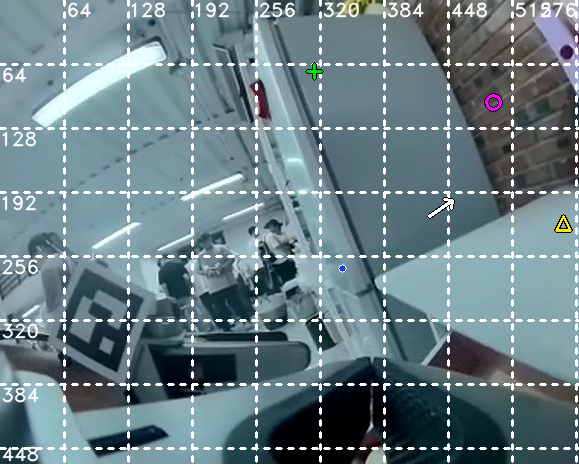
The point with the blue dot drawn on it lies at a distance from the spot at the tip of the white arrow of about 373mm.
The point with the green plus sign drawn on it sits 574mm from the camera.
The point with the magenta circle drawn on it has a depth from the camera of 491mm.
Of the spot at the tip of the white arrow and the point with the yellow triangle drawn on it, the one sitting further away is the spot at the tip of the white arrow.
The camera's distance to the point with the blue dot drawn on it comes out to 568mm.
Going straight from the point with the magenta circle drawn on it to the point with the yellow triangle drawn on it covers 576mm.
